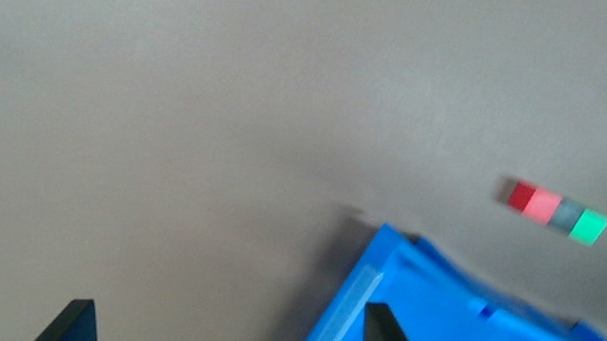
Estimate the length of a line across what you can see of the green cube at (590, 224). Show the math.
True size ≈ 4.1 cm
Edge pixels: (579, 241), (599, 213)
Apparent size = √((599 − 579)² + (241 − 213)²) = 34 px
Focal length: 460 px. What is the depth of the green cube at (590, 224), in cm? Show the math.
Depth = focal length × true size / apparent size = 460 × 4.1 / 34 = 55.5 cm
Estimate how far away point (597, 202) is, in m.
0.57
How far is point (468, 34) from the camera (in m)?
0.51
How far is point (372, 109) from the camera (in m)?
0.52
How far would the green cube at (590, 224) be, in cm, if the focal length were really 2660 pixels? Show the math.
Depth = focal length × true size / apparent size = 2660 × 4.1 / 34 = 320.8 cm
